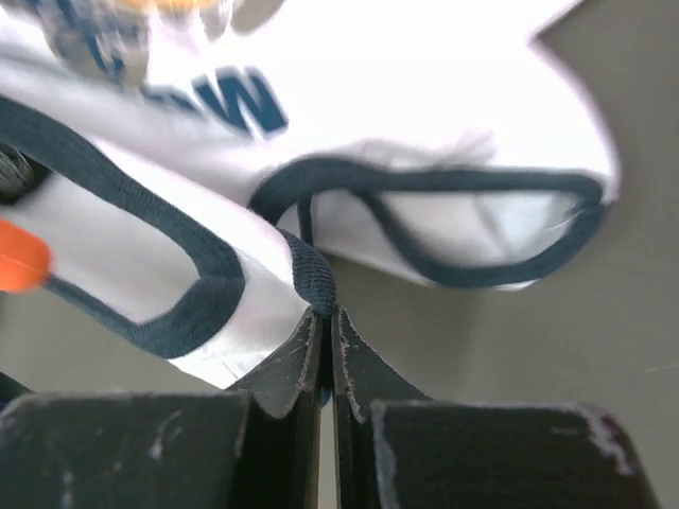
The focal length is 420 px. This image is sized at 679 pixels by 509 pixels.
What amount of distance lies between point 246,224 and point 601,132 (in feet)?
0.437

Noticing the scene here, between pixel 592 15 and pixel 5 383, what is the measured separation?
0.446m

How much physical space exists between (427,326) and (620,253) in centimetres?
8.2

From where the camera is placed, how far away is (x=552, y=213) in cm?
15.8

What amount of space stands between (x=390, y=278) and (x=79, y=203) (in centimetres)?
14.3

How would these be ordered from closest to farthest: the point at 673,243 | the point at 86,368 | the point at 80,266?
the point at 673,243, the point at 80,266, the point at 86,368

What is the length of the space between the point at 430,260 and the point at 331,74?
88mm

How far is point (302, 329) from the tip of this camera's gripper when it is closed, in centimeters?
3.3

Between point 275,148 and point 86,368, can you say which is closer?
point 275,148

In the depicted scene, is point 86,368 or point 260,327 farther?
point 86,368

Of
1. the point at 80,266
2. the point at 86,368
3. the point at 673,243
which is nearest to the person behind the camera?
the point at 673,243

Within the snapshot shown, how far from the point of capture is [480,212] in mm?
172

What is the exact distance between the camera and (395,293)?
0.647 feet

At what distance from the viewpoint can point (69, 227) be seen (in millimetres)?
178

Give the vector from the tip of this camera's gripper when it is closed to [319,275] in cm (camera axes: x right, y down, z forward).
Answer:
(-0.3, -1.4, -1.0)

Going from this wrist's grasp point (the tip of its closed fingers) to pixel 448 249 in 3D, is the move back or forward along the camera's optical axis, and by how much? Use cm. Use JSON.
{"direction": "forward", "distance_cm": 3.2}

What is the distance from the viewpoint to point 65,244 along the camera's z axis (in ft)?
0.580

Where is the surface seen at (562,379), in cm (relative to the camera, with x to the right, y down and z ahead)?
(9.1, 4.9, 16.7)

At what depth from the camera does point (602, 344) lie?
162mm

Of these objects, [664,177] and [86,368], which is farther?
[86,368]

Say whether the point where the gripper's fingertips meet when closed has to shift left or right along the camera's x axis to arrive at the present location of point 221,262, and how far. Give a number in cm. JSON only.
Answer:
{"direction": "left", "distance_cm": 4.2}

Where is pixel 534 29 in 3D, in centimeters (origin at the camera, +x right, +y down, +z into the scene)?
(8.0, -9.4, 16.9)

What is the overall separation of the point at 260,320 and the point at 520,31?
15.7 centimetres

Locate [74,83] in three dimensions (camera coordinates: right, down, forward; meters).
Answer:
(-0.117, -0.078, 0.182)

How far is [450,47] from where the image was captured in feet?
0.521

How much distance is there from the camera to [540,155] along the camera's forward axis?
16.0 centimetres

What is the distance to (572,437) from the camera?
32mm
